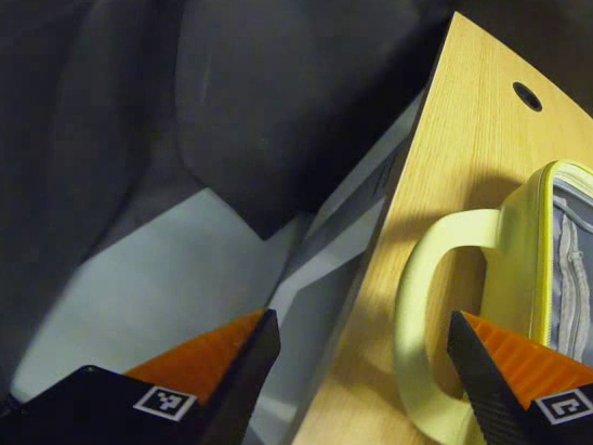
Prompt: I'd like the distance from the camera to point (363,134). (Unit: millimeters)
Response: 703 mm from the camera.

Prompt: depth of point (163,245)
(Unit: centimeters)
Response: 101.7 cm from the camera.

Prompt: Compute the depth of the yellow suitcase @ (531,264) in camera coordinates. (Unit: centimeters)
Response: Approximately 14.3 cm.

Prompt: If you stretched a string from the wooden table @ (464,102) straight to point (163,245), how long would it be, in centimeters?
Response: Roughly 94.7 cm in a straight line.

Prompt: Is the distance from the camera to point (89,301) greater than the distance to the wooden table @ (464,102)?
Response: Yes.

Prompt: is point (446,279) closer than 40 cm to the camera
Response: Yes.

